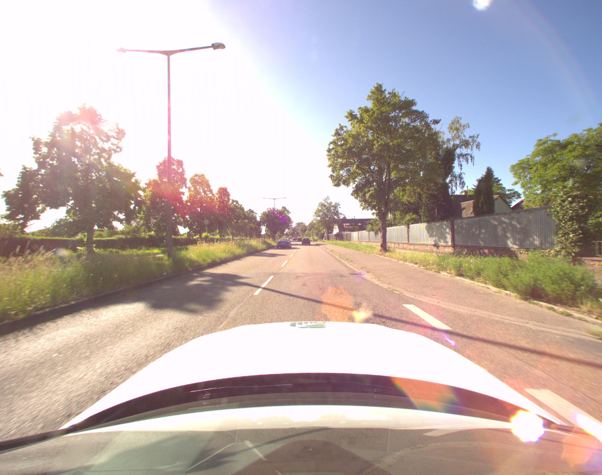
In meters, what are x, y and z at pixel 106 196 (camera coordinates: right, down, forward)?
(-19.06, -3.73, 21.60)

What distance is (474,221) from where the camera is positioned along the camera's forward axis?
1203 cm

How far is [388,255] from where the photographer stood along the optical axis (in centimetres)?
1416

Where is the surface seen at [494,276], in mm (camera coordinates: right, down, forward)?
(4767, 1005, 5679)

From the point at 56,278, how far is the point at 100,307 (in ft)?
5.76

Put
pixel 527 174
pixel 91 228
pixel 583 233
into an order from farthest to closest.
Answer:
pixel 527 174 → pixel 91 228 → pixel 583 233

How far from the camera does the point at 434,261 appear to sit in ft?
30.8

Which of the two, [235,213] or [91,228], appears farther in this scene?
[235,213]

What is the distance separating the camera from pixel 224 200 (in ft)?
188

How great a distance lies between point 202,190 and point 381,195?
40.4 meters

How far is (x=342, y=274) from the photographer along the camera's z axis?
962 cm

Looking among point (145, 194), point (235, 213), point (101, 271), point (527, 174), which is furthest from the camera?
point (235, 213)

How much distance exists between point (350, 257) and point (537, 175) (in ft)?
78.2

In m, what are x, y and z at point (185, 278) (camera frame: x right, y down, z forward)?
(-4.71, 1.66, 8.89)

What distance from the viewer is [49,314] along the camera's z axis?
4.48 m

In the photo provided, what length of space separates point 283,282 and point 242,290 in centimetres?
162

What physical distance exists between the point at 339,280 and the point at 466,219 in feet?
30.4

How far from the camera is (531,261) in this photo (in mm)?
5993

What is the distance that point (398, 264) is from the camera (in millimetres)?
11012

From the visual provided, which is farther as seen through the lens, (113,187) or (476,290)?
(113,187)

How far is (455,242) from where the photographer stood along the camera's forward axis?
13.7m

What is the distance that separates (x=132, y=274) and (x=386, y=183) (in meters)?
15.9

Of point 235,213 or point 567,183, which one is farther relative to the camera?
point 235,213
